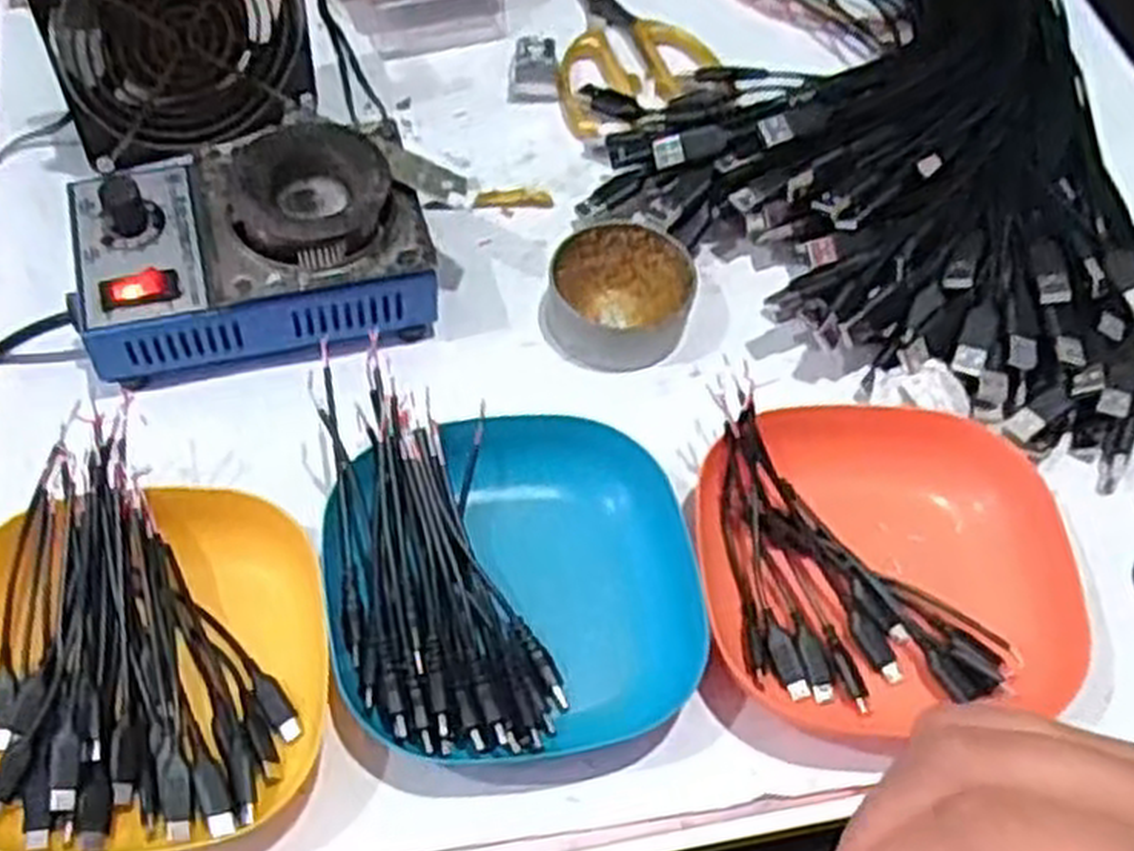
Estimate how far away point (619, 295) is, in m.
0.48
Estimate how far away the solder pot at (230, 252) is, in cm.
48.0
